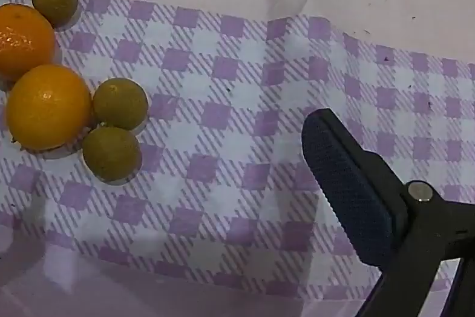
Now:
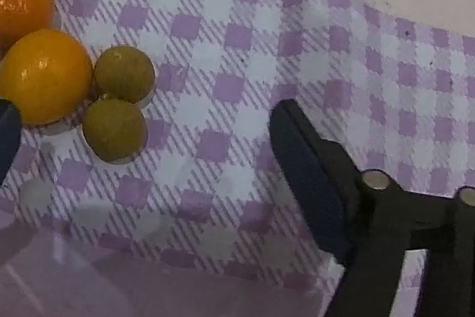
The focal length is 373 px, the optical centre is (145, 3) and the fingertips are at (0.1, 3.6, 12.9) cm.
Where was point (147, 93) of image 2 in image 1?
[141, 121]
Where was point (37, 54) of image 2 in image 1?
[41, 86]
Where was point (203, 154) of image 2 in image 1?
[193, 175]
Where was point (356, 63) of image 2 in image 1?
[334, 90]
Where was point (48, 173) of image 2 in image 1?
[51, 193]
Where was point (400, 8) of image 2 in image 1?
[380, 35]
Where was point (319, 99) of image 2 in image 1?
[298, 124]
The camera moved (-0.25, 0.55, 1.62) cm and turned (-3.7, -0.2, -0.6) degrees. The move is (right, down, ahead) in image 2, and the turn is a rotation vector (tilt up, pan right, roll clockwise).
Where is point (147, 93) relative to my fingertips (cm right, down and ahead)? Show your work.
Match in image 1: (141, 121)
Lens distortion: small
With the camera's turn undone = (141, 121) rotated by (3.7, 0.2, 0.6) degrees = (141, 95)
Shift in x = 141 - 147 = -6 px, too small to triangulate
Depth by eye ~ 14.8 cm
Right of the camera = (x - centre x) * depth / focal length = (147 - 145) * 14.8 / 373 = 0.1 cm
Down from the camera = (y - centre y) * depth / focal length = (93 - 3) * 14.8 / 373 = 3.6 cm
Offset = (right, down, depth) - fingertips = (0.1, 3.6, 14.8) - (0.1, 3.6, 12.9) = (0.0, 0.0, 1.9) cm
Is that point where the fingertips would close? no
